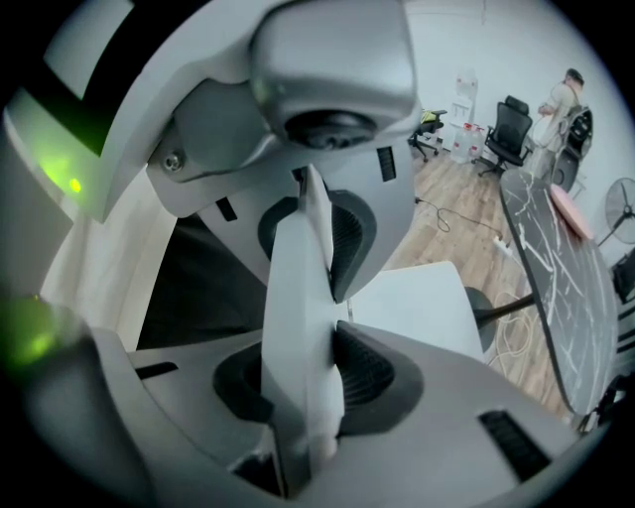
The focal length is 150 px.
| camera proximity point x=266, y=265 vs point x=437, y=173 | point x=266, y=265 |
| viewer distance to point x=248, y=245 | 9.4 cm |
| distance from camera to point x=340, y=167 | 9.1 cm |
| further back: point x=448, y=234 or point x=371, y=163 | point x=448, y=234 |
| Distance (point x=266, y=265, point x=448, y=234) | 132.8 cm |
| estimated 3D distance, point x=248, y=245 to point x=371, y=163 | 10.0 cm |
